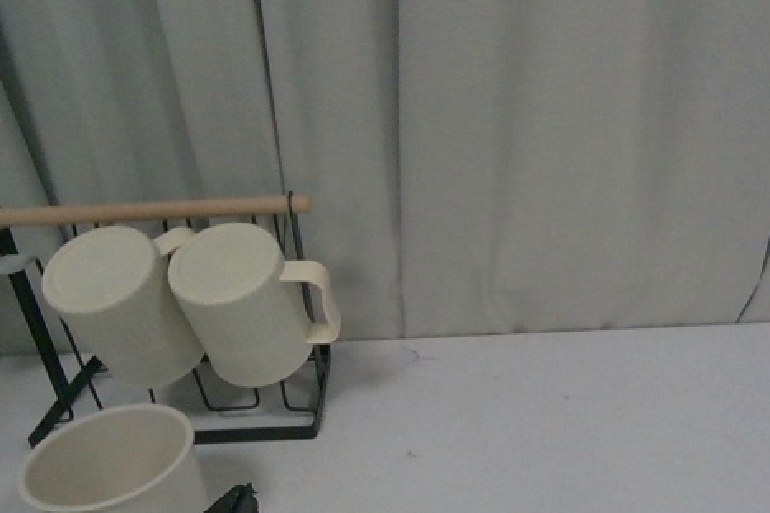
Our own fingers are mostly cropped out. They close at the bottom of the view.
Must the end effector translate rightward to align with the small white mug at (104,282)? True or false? false
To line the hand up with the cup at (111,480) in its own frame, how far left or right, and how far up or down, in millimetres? left: 224 mm, down: 220 mm
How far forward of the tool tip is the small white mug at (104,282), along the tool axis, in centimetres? 30.8 cm
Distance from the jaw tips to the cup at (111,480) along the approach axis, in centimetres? 24.4 cm
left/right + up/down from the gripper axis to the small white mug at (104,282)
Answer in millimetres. left: 229 mm, down: 109 mm
